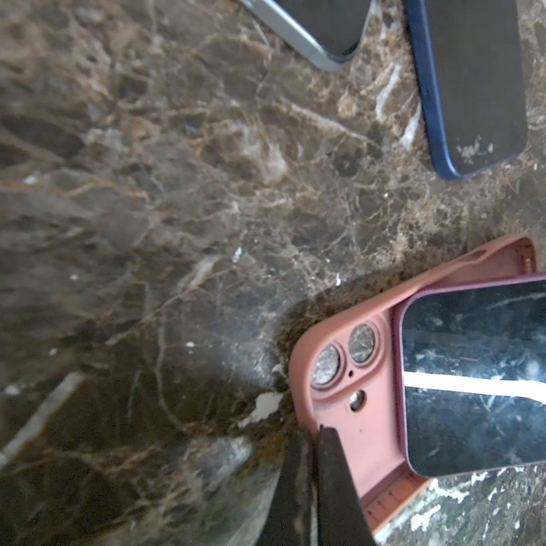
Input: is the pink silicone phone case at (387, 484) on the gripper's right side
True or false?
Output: true
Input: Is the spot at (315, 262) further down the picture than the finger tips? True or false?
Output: False.
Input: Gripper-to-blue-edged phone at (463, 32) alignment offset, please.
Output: Translate 6.4 cm right and 11.4 cm up.
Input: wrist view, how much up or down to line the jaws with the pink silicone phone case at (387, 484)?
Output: You need 3.6 cm down.
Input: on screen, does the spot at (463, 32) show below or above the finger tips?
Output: In the shot, the spot at (463, 32) is above the finger tips.
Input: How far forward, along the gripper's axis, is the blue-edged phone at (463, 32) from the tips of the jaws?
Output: That'd be 9.2 cm.
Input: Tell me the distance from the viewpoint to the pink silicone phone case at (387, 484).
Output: I'd say 12.1 cm.
